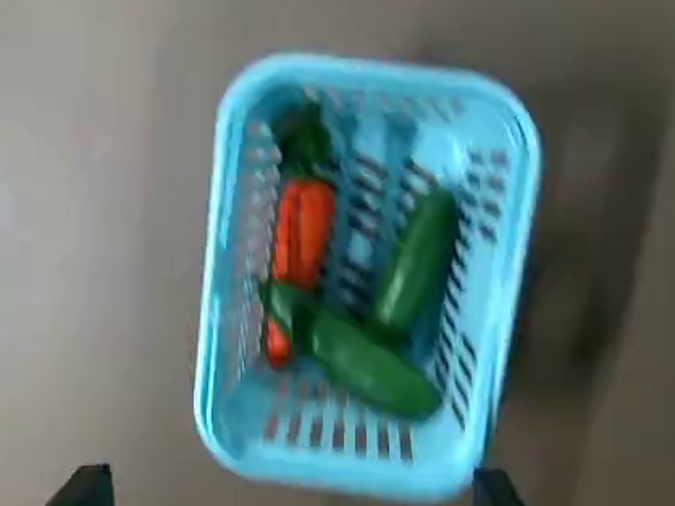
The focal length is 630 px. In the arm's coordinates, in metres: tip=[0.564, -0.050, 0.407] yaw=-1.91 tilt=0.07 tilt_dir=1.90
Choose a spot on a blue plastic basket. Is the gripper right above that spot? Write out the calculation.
Blue plastic basket: at (410, 126)
Where the gripper would land: (346, 246)
Gap right in the image ≈ 0.055 m
Gap up in the image ≈ 0.101 m
Image right, in the arm's axes = (cos(yaw), sin(yaw)) = (cos(-1.91), sin(-1.91)) = (-0.333, -0.943)
Image up, in the arm's axes = (-sin(yaw), cos(yaw)) = (0.943, -0.333)
Move = gap right * image right + gap up * image up = 0.055 * (-0.333, -0.943) + 0.101 * (0.943, -0.333) = (0.077, -0.085) m
Goal = tip + move = (0.564, -0.050) + (0.077, -0.085) = (0.641, -0.135) m
Length of the move = sqrt(0.077^2 + (-0.085)^2) = 0.115 m
Lined up (within 0.02 m)? 0.115 >= 0.02, so no
